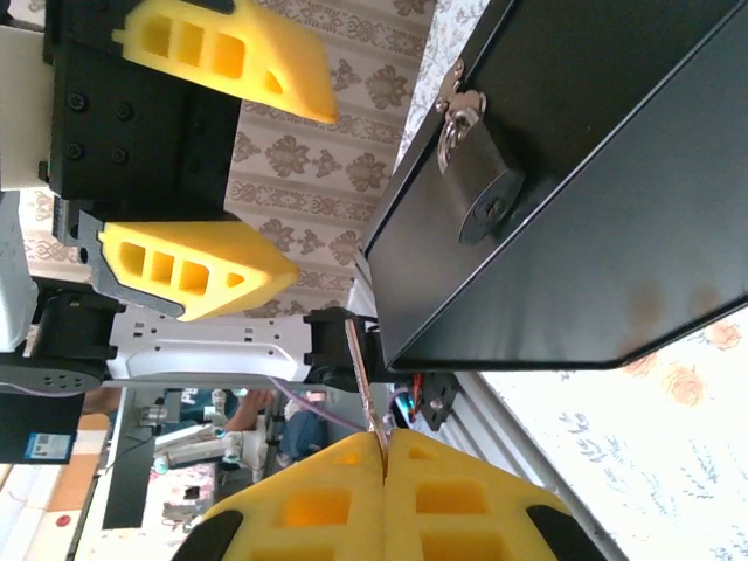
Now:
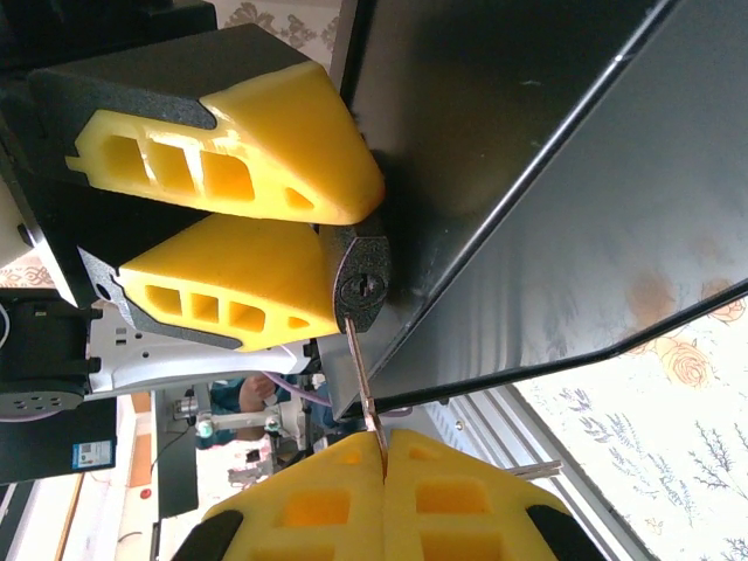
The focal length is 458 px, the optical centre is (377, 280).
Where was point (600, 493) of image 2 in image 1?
[588, 512]
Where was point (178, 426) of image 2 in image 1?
[140, 433]
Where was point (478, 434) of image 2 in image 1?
hidden
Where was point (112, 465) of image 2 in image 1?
[66, 462]
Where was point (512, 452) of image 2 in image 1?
hidden
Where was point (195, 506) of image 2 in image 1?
[139, 524]
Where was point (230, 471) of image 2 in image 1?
[166, 505]
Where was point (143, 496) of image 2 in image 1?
[59, 523]
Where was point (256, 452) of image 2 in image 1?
[196, 490]
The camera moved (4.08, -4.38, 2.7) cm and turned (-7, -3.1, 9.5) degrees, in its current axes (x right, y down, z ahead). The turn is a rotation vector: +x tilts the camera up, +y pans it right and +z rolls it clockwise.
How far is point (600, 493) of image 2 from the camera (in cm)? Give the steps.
Match in image 1: (588, 512)
Lens distortion: small
With the camera's turn undone = (588, 512) rotated by (7, 3.1, -9.5) degrees = (638, 413)
Disparity in y = 413 − 493 = -80 px
Pixels from centre = 413 − 280 = 133 px
Depth = (focal length × move down − pixels from centre × move ahead) / disparity = (458 × (-4.38) − 133 × 2.7) / (-80) = (-2006.04 − 359.1) / (-80) = -2365.14 / (-80) = 29.6 cm
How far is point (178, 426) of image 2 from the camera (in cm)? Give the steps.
Match in image 1: (140, 433)
Lens distortion: small
With the camera's turn undone = (140, 433) rotated by (7, 3.1, -9.5) degrees = (200, 403)
Disparity in y = 403 − 426 = -23 px
Pixels from centre = 403 − 280 = 123 px
Depth = (focal length × move down − pixels from centre × move ahead) / disparity = (458 × (-4.38) − 123 × 2.7) / (-23) = (-2006.04 − 332.1) / (-23) = -2338.14 / (-23) = 101.7 cm
